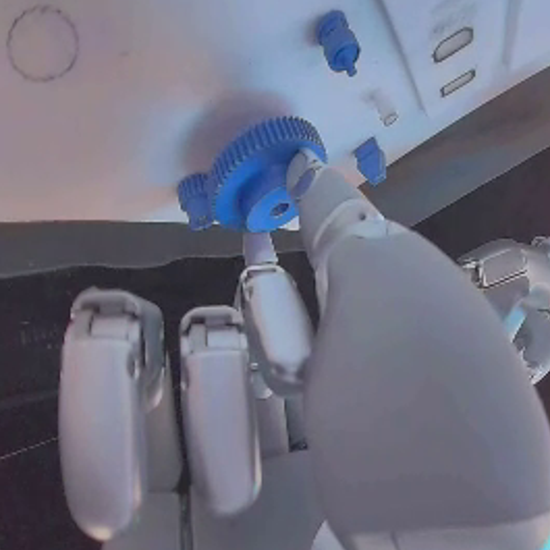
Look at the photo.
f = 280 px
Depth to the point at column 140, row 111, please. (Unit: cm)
10.4cm

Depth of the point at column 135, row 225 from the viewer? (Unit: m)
0.178m

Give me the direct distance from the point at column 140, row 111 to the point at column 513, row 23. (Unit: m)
0.190m

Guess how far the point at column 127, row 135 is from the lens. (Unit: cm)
11.2cm

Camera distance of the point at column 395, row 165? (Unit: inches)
9.7in

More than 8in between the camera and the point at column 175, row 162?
no

